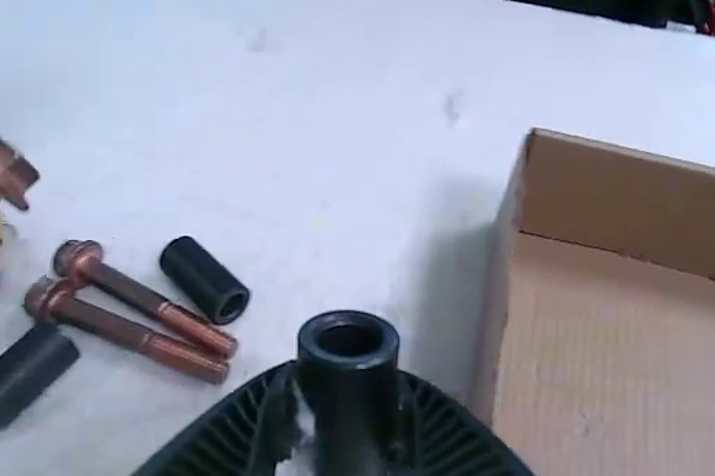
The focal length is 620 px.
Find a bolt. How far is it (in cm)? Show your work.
Location: (50, 299)
Edges: (29, 290), (225, 362)
Span in pixels = √((225 - 29)² + (362 - 290)²) = 209 px
True span ≈ 7.4 cm
Depth = focal length × true span / span in pixels = 620 × 7.4 / 209 = 22.0 cm
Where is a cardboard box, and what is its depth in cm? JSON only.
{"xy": [636, 377], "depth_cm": 22.9}
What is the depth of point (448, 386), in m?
0.223
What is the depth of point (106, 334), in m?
0.217
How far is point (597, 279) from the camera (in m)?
0.257
